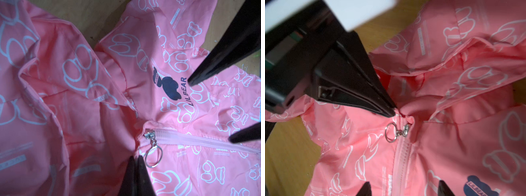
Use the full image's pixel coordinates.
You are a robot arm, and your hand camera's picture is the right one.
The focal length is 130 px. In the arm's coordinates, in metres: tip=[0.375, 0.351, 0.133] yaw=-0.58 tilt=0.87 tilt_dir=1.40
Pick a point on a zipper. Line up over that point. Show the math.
Zipper: pixel (399, 159)
Spot straight below the gripper: (425, 177)
Gap right in the picture ≈ -0.026 m
Gap up in the picture ≈ 0.018 m
Picture right, in the arm's axes = (cos(yaw), sin(yaw)) = (cos(-0.58), sin(-0.58)) = (0.836, -0.548)
Picture up, in the arm's axes = (-sin(yaw), cos(yaw)) = (0.548, 0.836)
Move = gap right × picture right + gap up × picture up = -0.026 × (0.836, -0.548) + 0.018 × (0.548, 0.836) = (-0.012, 0.029) m
New position = tip + move = (0.375, 0.351) + (-0.012, 0.029) = (0.363, 0.380) m
Length of the move = √((-0.012)² + 0.029²) = 0.031 m
Lined up before the move (within 0.02 m)? 0.031 ≥ 0.02, so no
